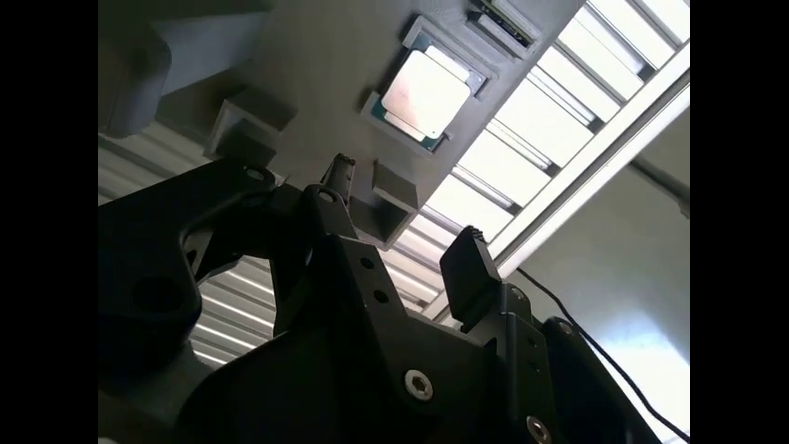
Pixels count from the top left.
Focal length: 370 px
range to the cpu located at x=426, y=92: 21 cm.
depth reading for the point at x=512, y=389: 7 cm.
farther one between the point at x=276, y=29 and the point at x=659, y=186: The point at x=659, y=186.
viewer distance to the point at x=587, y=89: 23 cm.
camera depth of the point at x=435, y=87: 21 cm.
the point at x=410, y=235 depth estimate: 29 cm.
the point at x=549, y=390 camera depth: 8 cm.
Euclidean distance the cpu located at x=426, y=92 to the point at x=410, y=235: 12 cm.
